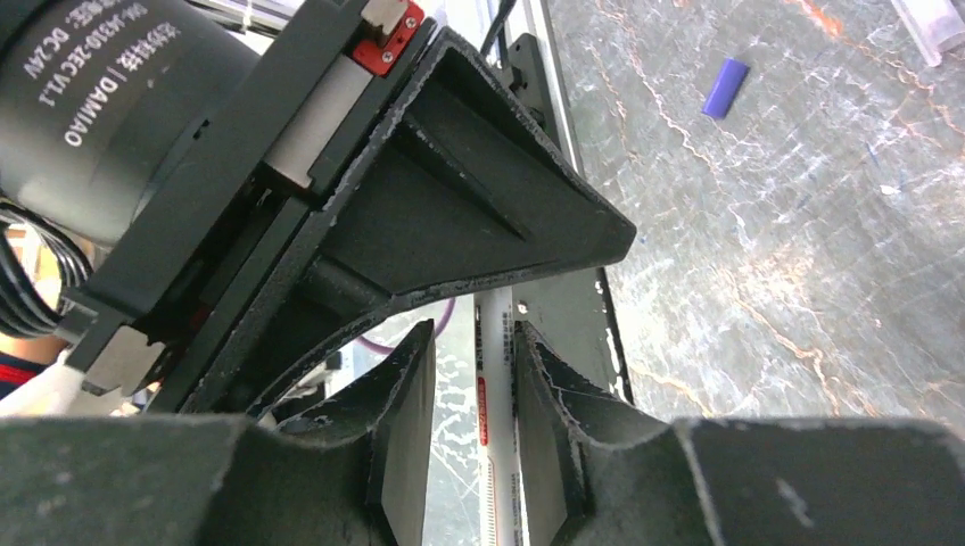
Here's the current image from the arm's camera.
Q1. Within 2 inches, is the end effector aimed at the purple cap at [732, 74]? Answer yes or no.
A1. no

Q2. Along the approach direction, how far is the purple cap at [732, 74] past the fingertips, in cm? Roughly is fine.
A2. 17 centimeters forward.

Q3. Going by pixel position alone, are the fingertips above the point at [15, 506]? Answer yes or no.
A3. Yes.

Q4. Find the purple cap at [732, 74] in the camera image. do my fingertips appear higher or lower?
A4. Lower.

